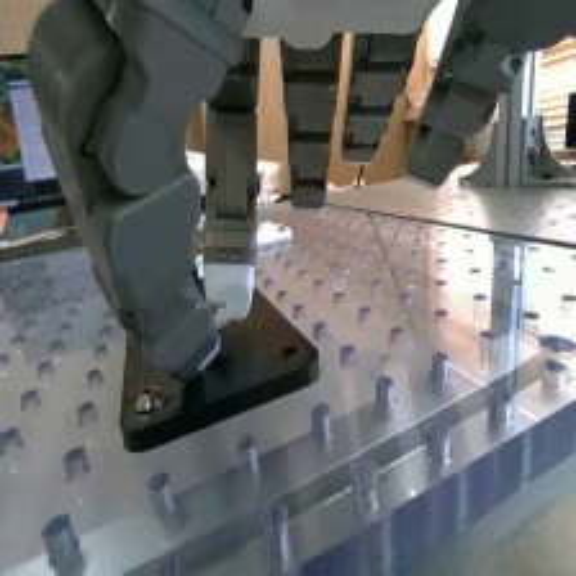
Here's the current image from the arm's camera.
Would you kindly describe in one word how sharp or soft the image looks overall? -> Soft
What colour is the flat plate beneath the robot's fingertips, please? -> Black.
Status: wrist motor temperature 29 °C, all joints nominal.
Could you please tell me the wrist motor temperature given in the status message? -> The wrist motor temperature is 29 °C.
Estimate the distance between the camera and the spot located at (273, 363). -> Roughly 5.0 inches.
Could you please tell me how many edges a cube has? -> A cube has 12 edges.
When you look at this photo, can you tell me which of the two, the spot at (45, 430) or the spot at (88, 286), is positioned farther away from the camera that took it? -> The spot at (88, 286).
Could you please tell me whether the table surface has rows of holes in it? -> Yes, it does.
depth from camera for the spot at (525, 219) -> Roughly 11.2 inches.
